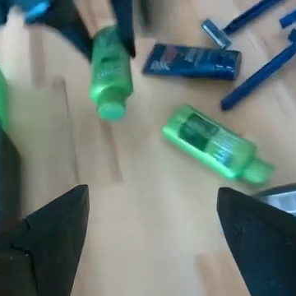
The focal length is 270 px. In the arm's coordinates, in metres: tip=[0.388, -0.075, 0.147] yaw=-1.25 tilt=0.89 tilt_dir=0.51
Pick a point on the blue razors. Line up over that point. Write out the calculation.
Blue razors: at (284, 56)
Spot straight below the gripper: (180, 254)
Gap right in the picture ≈ 0.129 m
Gap up in the picture ≈ 0.190 m
Picture right, in the arm's axes = (cos(yaw), sin(yaw)) = (cos(-1.25), sin(-1.25)) = (0.315, -0.949)
Picture up, in the arm's axes = (-sin(yaw), cos(yaw)) = (0.949, 0.315)
Move = gap right × picture right + gap up × picture up = 0.129 × (0.315, -0.949) + 0.190 × (0.949, 0.315) = (0.221, -0.063) m
Target = tip + move = (0.388, -0.075) + (0.221, -0.063) = (0.609, -0.138) m
Length of the move = √(0.221² + (-0.063)²) = 0.230 m
Lined up before moving (within 0.02 m)? 0.230 ≥ 0.02, so no
